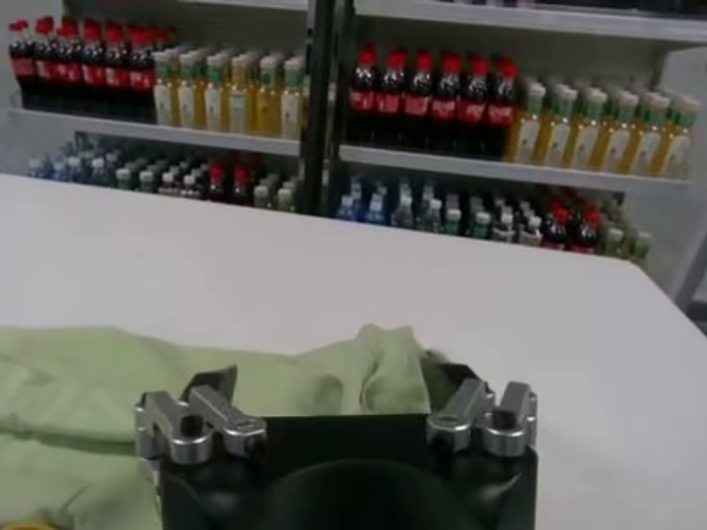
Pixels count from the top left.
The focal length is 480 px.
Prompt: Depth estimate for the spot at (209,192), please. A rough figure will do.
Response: 1.38 metres

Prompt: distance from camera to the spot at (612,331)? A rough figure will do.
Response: 0.46 metres

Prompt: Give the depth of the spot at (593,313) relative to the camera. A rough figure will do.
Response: 0.49 metres

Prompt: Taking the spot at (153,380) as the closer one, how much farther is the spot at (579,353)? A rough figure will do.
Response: 0.10 metres

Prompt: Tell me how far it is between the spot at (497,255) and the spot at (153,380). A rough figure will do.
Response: 0.41 metres

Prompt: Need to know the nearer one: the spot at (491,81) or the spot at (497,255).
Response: the spot at (497,255)

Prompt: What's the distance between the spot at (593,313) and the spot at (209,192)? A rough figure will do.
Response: 1.14 metres

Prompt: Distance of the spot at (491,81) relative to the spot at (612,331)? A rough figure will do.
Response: 0.94 metres

